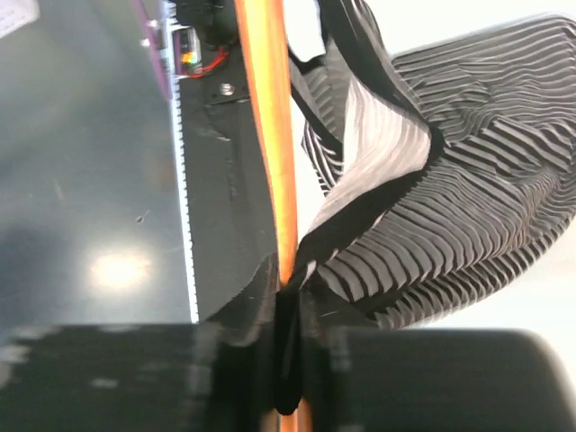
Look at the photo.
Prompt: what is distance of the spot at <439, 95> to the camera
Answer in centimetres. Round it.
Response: 39 centimetres

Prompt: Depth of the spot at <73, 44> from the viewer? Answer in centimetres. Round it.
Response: 51 centimetres

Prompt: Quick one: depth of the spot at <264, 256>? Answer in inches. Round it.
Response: 17 inches

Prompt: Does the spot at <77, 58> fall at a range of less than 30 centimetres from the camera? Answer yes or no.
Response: No

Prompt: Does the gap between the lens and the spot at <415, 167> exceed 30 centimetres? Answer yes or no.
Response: No

